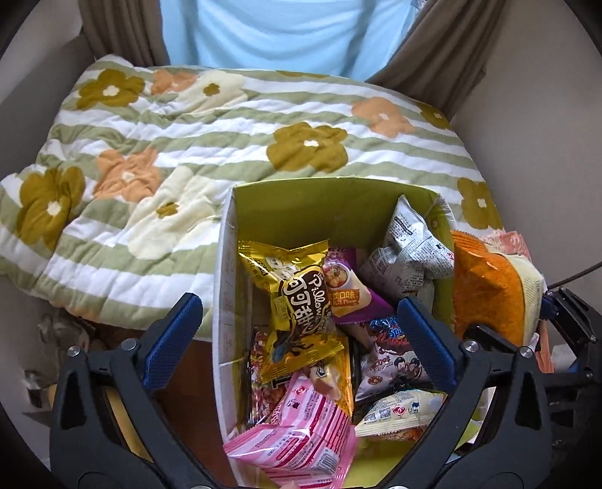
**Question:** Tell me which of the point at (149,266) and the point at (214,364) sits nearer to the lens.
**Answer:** point at (214,364)

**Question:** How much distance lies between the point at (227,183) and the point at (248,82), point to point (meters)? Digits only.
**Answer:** 0.504

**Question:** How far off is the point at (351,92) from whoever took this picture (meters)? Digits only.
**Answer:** 0.866

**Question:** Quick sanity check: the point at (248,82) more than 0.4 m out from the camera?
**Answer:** Yes.

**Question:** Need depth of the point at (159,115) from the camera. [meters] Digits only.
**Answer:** 0.640

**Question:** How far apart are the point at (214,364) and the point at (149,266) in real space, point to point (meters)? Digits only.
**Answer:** 0.401

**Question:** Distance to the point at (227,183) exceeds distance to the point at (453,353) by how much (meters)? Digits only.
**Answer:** 0.513

